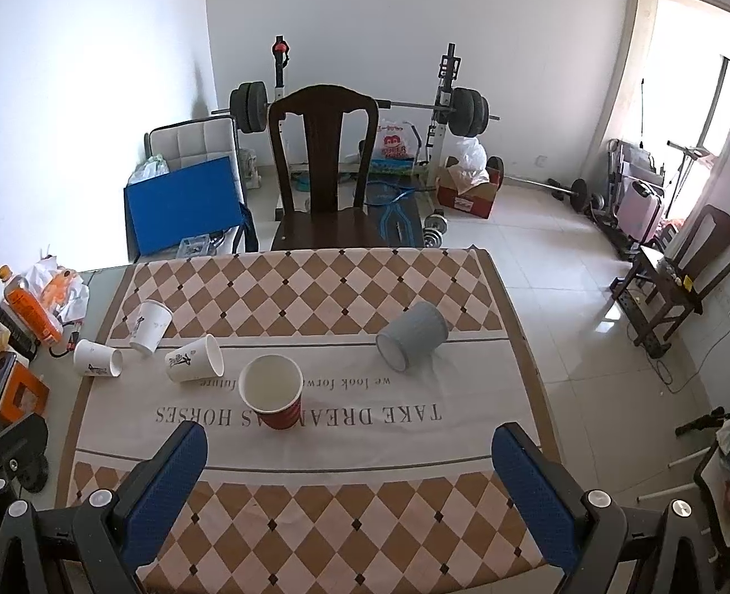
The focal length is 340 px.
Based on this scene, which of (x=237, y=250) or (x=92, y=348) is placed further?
(x=237, y=250)

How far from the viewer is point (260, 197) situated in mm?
2270

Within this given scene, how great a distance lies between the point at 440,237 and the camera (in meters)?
1.894

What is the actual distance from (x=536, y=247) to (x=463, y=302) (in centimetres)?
170.6

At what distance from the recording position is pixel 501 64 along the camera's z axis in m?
1.885

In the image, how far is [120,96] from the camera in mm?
876

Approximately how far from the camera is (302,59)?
6.026 feet

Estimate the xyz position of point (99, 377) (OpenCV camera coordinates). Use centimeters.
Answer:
(-52.8, 14.8, 51.9)

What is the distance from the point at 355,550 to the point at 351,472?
0.121m

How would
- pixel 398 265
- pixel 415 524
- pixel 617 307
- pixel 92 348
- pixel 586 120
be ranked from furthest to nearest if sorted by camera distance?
pixel 586 120 → pixel 617 307 → pixel 398 265 → pixel 92 348 → pixel 415 524

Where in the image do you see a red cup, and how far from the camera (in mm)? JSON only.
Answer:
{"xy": [271, 393], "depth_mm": 464}

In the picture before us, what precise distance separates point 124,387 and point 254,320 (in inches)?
11.55

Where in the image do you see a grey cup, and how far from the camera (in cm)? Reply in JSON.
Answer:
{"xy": [410, 335], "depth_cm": 54.5}

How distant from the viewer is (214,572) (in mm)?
333

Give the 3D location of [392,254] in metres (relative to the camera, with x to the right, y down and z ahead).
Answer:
(0.062, -0.099, 0.789)

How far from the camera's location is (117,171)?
971 mm

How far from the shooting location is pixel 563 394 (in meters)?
1.362

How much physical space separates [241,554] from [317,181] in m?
1.302

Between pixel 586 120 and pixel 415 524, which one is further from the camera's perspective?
pixel 586 120
